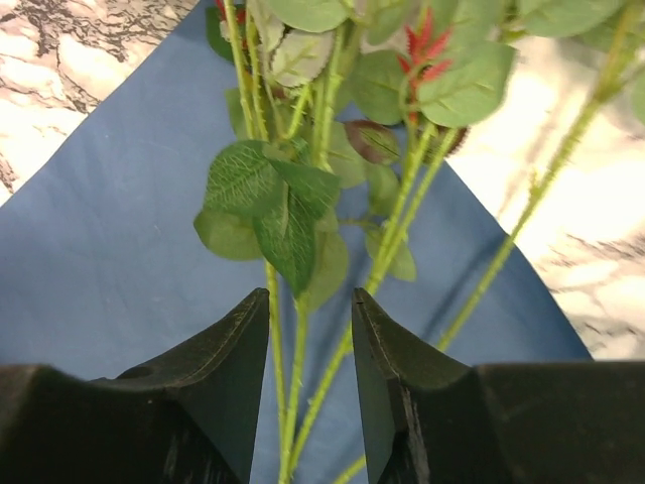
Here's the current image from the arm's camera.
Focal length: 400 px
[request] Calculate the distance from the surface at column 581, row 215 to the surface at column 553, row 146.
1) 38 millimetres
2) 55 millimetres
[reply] 1
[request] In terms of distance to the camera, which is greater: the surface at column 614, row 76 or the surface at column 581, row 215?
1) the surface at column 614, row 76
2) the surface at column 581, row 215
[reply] 2
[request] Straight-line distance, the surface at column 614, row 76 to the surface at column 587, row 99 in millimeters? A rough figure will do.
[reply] 20 millimetres
